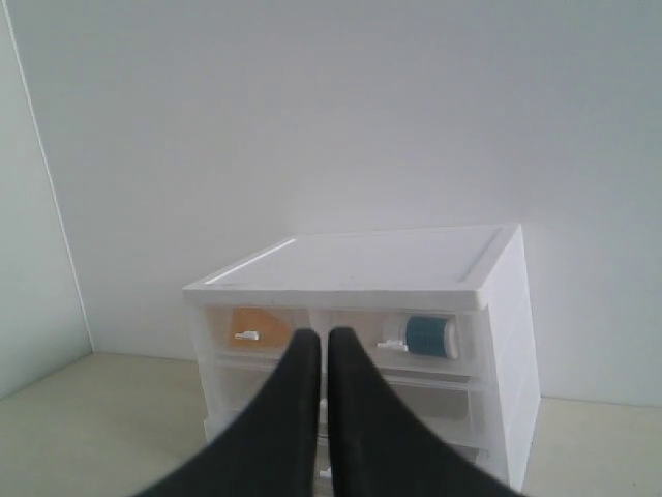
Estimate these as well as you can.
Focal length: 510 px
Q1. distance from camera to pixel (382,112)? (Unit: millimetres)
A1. roughly 680 millimetres

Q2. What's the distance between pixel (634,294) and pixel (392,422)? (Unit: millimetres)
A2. roughly 626 millimetres

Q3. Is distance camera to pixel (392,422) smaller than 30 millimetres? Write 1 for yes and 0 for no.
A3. 0

